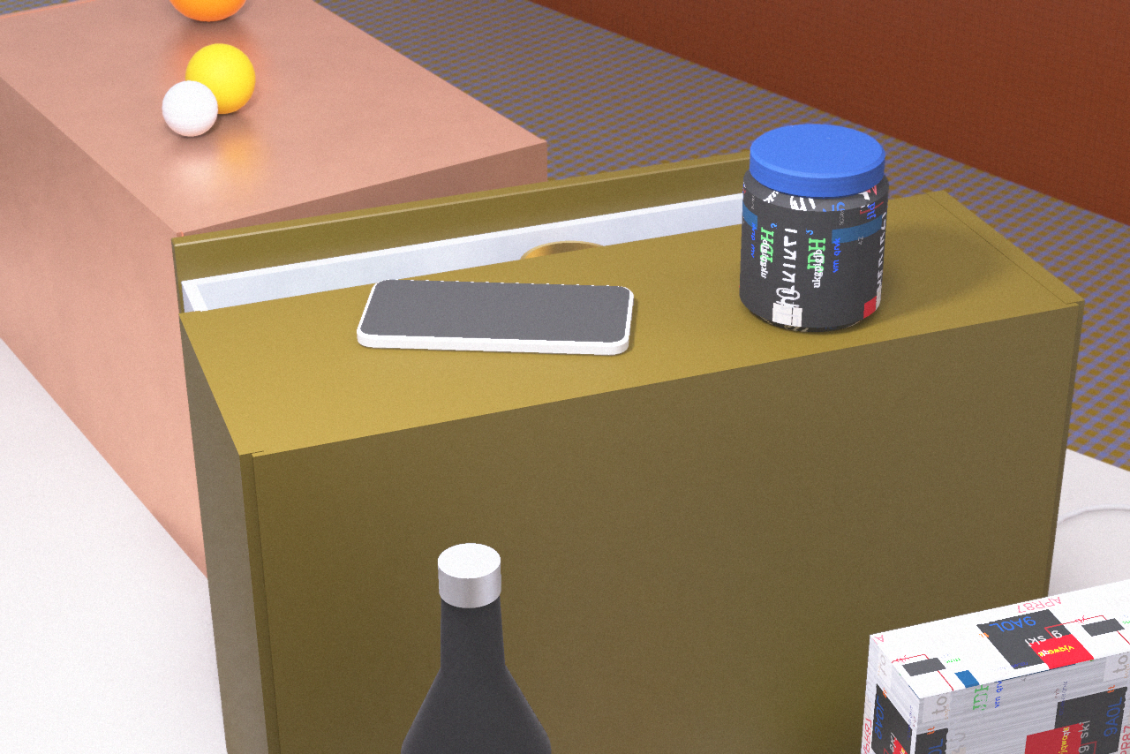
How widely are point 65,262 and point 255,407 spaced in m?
0.569

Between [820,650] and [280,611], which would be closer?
[280,611]

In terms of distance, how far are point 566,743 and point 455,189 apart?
0.441 m

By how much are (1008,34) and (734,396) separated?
3.379 meters

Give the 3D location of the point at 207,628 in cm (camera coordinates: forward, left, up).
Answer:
(146.3, 25.1, -17.6)

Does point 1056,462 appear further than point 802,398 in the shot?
Yes

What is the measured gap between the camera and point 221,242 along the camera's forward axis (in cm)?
131.8

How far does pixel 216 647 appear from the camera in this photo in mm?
1297

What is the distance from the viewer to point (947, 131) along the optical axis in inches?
179.09

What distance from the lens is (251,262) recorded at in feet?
4.367

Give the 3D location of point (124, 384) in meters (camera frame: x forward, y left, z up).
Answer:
(1.563, 0.330, -0.006)

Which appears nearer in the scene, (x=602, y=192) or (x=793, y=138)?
(x=793, y=138)

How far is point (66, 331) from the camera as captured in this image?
1.660 meters

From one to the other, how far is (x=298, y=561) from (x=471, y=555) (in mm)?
131

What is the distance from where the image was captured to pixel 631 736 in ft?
4.027

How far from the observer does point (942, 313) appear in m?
1.185

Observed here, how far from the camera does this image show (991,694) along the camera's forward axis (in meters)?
0.982

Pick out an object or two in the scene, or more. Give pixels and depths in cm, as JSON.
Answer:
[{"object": "jar", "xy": [813, 227], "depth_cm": 112.9}]
